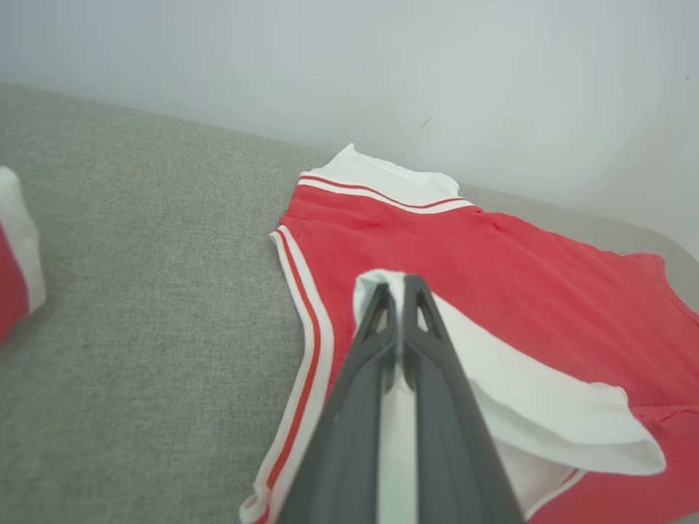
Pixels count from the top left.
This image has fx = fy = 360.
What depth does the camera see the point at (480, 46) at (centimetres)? 43.3
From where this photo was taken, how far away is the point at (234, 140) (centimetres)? 31.7
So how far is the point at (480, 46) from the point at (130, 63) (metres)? 0.402
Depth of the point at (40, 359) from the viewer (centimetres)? 14.8
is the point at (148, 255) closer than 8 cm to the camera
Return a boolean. false
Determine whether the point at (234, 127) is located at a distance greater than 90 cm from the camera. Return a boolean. false
